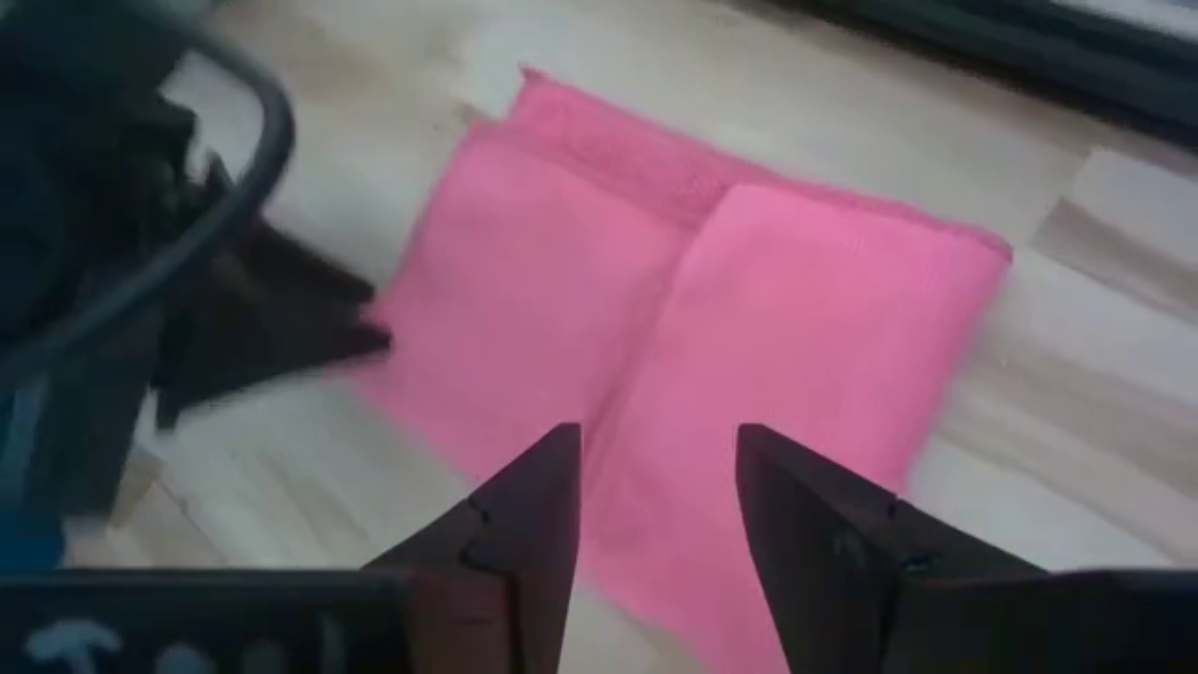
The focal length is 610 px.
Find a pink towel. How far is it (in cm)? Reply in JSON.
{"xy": [646, 291], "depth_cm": 23.5}
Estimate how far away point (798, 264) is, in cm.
21.9
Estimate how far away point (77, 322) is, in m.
0.135
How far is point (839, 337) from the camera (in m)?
0.210
